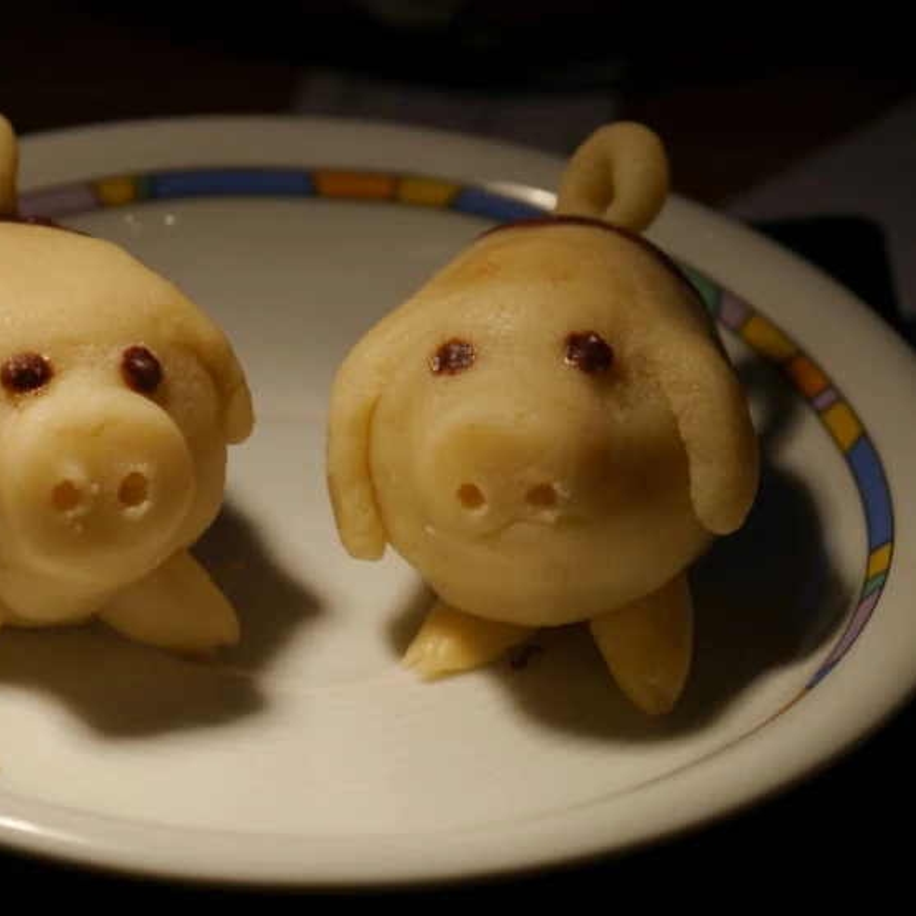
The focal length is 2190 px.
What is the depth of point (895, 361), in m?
0.324
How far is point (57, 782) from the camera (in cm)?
28.6
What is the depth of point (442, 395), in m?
0.284
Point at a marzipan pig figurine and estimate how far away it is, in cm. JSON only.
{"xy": [551, 435], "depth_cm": 27.4}
